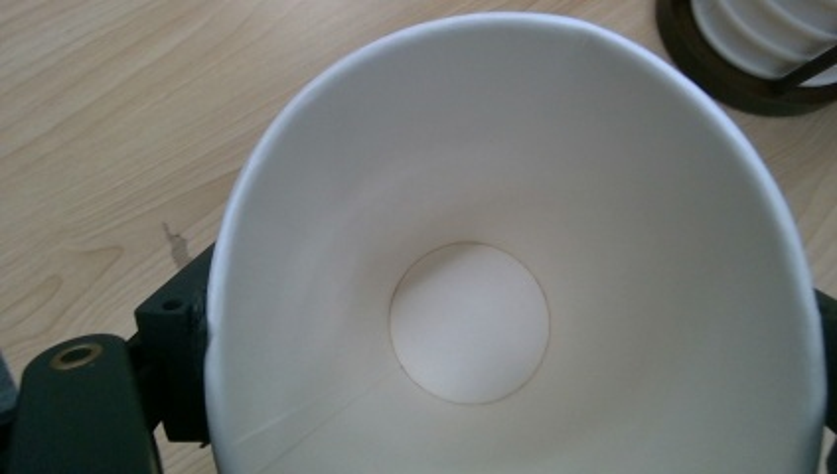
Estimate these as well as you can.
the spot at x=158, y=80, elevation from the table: 0 mm
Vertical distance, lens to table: 178 mm
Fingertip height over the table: 67 mm
